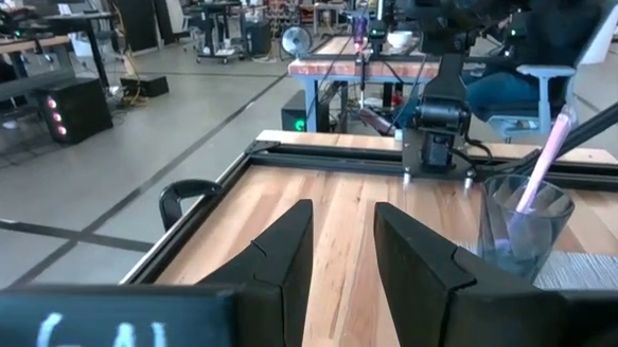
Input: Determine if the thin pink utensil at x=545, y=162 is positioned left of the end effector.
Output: No.
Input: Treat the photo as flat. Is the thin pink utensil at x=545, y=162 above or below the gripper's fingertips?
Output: Above.
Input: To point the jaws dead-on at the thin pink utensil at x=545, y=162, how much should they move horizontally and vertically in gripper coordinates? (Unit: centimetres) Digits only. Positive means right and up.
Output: 16.8, -3.9
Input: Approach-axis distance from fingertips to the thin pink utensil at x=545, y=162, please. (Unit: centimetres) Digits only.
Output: 15.7
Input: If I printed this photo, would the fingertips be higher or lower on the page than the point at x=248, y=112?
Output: Lower.
